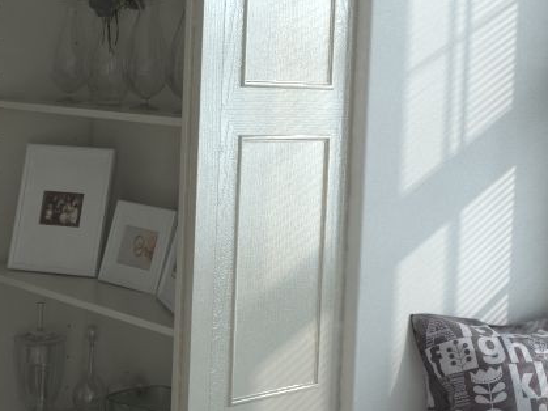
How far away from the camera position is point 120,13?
2.69 metres

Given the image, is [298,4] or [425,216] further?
[425,216]

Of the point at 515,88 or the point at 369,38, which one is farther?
the point at 515,88

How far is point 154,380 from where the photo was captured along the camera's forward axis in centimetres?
289

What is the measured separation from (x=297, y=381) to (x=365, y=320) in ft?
0.63

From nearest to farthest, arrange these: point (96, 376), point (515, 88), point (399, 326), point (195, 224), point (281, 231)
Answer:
point (195, 224)
point (281, 231)
point (399, 326)
point (515, 88)
point (96, 376)

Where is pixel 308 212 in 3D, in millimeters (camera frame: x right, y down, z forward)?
(68, 14, 2317)

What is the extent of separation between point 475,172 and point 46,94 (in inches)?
43.6

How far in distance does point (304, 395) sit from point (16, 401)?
37.9 inches

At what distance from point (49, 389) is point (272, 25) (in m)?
1.19

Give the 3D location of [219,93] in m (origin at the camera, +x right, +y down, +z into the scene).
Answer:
(-0.10, -0.21, 2.13)

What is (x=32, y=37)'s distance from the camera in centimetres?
290

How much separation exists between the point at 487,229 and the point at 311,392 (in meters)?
0.59

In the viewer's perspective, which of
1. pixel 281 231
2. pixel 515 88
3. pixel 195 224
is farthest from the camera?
pixel 515 88

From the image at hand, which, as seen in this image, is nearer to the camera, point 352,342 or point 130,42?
point 352,342

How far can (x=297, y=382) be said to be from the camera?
2.35 m

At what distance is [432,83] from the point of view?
2471 mm

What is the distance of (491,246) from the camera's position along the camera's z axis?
2675mm

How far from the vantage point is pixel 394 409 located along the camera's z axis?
250cm

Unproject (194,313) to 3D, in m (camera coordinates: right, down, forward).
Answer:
(-0.15, 0.20, 2.15)

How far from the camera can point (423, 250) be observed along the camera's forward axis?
2510mm

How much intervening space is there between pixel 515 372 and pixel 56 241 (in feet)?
3.66

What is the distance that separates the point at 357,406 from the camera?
2.43 m
